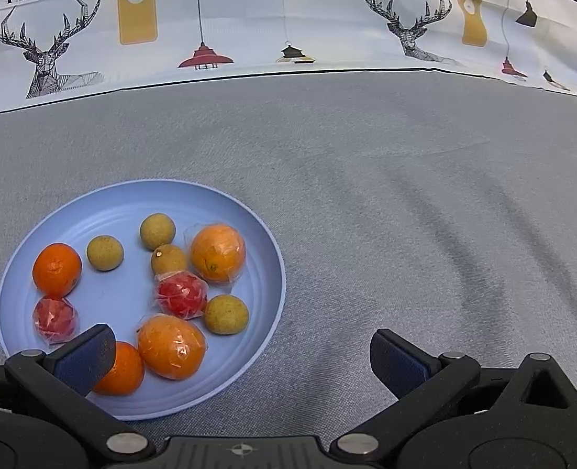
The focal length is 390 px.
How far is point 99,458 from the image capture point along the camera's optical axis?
51 mm

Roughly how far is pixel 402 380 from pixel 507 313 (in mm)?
204

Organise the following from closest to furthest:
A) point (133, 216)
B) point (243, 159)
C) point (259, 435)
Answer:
point (259, 435), point (133, 216), point (243, 159)

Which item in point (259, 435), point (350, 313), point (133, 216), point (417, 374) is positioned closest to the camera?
point (417, 374)

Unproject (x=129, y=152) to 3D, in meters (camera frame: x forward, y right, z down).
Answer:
(0.374, -0.162, -0.085)

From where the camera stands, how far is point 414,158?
0.396 meters

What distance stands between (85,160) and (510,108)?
0.608 meters

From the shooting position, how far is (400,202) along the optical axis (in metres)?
0.343

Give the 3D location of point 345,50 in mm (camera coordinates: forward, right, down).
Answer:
(592, 100, -301)

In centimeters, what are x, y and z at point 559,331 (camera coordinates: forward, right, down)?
(25.1, 21.9, 7.5)

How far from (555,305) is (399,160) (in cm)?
21.3

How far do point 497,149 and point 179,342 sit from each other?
1.411 ft

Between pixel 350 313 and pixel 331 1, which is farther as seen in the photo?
pixel 331 1

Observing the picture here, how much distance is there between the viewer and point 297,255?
29.1 cm

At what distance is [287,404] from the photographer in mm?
208

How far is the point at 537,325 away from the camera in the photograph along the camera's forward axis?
0.837ft

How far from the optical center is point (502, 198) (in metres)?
0.362

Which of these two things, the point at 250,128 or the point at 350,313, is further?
the point at 250,128

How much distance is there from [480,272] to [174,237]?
24.4 cm

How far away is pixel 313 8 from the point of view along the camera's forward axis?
1.874 feet

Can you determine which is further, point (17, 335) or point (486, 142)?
point (486, 142)

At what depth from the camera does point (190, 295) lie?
0.757 ft

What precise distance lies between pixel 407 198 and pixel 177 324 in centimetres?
23.6
